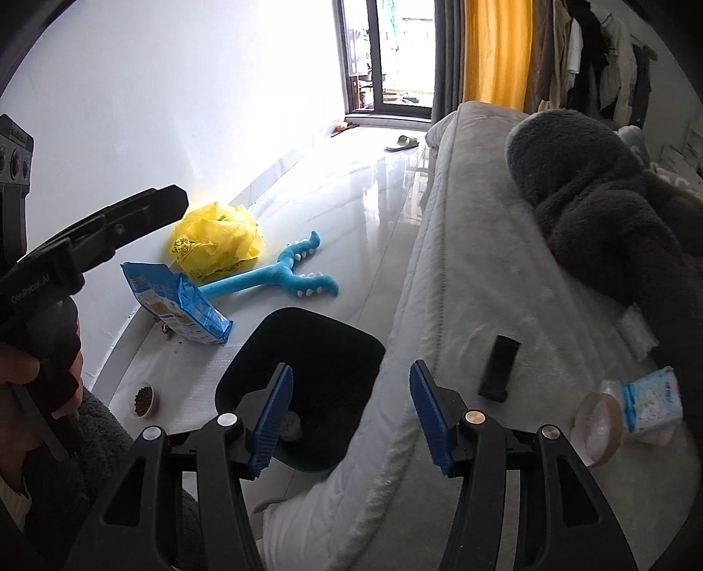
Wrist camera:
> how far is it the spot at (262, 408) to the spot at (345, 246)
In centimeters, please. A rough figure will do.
around 88 centimeters
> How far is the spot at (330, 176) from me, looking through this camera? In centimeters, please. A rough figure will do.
around 128 centimeters
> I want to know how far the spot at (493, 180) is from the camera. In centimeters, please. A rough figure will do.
around 36 centimeters
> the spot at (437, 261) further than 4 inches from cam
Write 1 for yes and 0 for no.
1
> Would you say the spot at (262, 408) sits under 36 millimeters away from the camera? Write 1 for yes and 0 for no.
0
